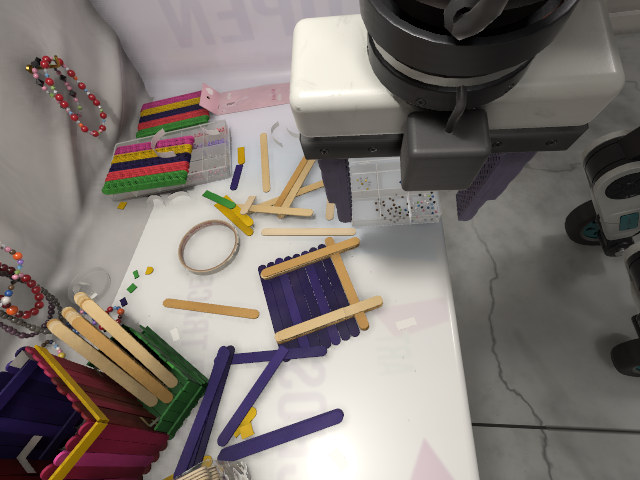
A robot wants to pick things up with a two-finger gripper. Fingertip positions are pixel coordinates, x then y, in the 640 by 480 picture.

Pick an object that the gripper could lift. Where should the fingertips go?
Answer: [[198, 222], [224, 274]]

